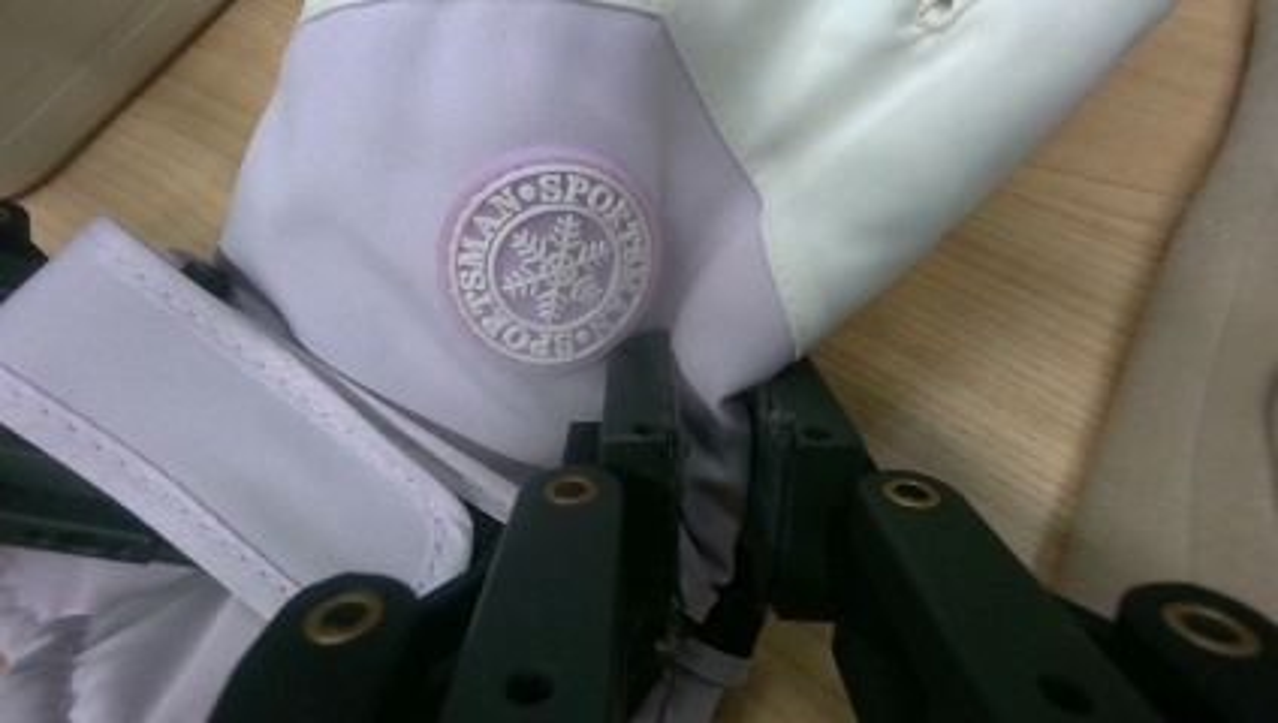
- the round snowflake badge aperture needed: 0.027 meters
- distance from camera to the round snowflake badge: 0.087 meters
